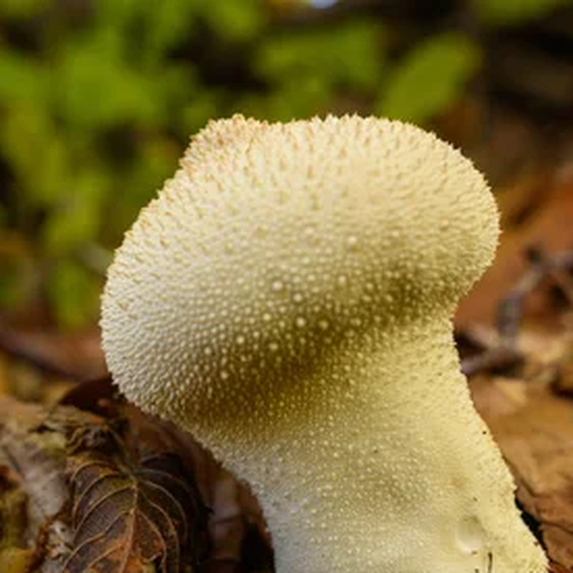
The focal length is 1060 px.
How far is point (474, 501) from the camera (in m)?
0.122
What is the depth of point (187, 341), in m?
0.111
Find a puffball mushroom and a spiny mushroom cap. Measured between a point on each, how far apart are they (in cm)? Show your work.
Puffball mushroom: pixel (331, 362), depth ≈ 11.5 cm
Spiny mushroom cap: pixel (289, 258), depth ≈ 10.6 cm
Gap across the image ≈ 1.1 cm
Depth gap = 11.5 − 10.6 = 0.9 cm
Distance = √(gap across the image² + depth gap²) = √(1.1² + 0.9²) = 1.4 cm
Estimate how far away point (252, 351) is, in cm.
11.1
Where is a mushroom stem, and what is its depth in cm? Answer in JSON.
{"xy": [378, 490], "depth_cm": 12.2}
